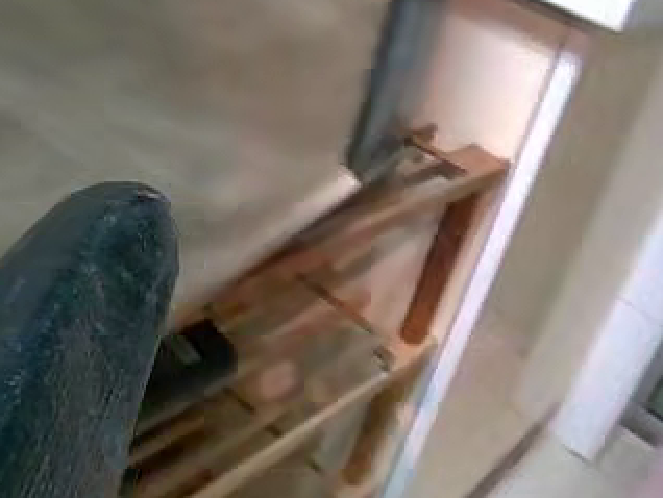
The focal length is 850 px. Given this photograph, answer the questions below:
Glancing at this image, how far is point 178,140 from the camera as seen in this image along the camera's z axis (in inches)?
13.61

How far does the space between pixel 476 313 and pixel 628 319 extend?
0.52 metres

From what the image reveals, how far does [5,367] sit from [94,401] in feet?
0.04

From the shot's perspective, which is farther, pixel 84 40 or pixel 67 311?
pixel 84 40

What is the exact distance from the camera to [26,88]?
27.2cm

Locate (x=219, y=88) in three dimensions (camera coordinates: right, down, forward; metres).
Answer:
(-0.047, -0.068, 0.351)

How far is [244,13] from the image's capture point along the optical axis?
13.42 inches

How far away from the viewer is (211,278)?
0.42 metres

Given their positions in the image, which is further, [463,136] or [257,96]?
[463,136]

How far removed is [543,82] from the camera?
0.60m

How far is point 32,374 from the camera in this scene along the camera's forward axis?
65 mm

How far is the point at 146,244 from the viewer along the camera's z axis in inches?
3.66

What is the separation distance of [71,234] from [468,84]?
0.59 metres

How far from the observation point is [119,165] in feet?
1.06

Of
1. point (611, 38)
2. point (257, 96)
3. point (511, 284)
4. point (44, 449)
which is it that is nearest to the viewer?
point (44, 449)

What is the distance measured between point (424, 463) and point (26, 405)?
0.82m

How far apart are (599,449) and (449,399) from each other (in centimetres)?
57.1

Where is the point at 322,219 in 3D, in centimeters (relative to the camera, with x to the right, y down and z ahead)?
(-0.6, -1.8, 50.5)

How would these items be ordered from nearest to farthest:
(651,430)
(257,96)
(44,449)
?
(44,449)
(257,96)
(651,430)

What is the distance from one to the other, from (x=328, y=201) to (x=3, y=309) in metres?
0.42

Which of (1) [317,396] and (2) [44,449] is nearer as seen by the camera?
(2) [44,449]

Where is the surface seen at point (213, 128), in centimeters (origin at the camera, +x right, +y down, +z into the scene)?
(-5.1, -5.2, 36.2)

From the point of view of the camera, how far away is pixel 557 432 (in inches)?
50.19
